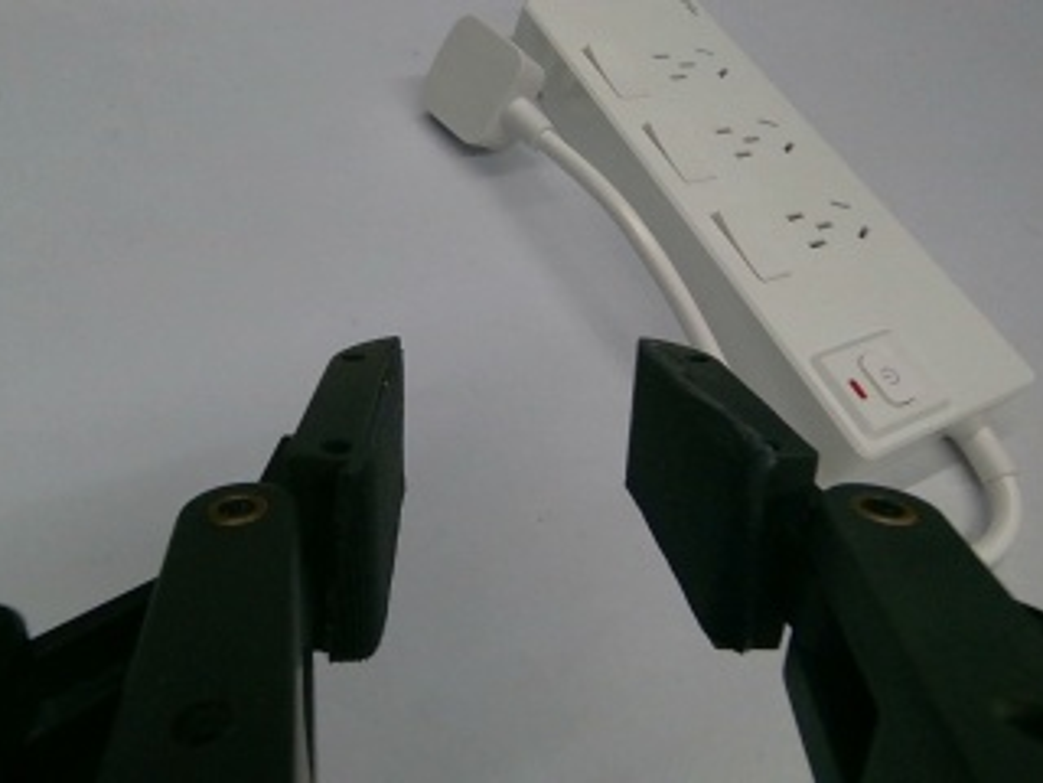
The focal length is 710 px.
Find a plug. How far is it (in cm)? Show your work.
Position in the image: (487, 79)
Endpoints: (459, 138), (519, 49)
Apparent span = √((519 − 459)² + (138 − 49)²) = 107 px
Real span ≈ 3.6 cm
Depth = focal length × real span ÷ apparent span = 710 × 3.6 ÷ 107 = 23.9 cm
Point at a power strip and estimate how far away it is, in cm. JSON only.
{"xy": [865, 347], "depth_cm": 21.5}
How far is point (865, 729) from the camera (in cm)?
6.3
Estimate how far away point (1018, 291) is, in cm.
28.8
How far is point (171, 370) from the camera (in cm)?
19.3
